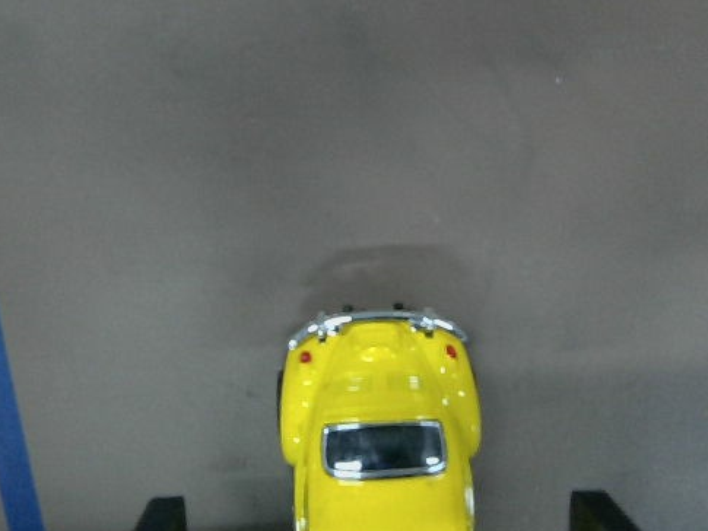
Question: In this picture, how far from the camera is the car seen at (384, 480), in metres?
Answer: approximately 0.140 metres

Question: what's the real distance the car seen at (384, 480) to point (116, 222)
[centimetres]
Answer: approximately 8.6 centimetres

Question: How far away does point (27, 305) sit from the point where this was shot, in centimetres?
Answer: approximately 16.6 centimetres

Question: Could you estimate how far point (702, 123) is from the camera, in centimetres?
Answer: approximately 15.7 centimetres

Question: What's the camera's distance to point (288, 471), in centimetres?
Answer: approximately 18.2 centimetres

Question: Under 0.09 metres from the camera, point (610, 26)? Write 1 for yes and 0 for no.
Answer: 0

